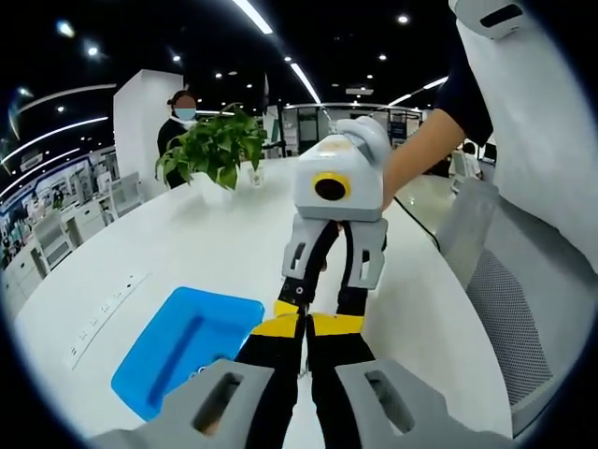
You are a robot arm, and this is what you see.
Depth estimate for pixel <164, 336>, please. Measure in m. Looks like 0.157 m.
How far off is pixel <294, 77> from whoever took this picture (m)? About 3.792 m from the camera.
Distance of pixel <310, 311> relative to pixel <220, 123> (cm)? Roughly 61.6 cm.
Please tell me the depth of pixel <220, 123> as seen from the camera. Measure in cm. Somewhere near 55.2 cm.
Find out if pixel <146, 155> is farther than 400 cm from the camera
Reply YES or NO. NO
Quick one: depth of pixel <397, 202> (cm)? The depth is 56.0 cm.
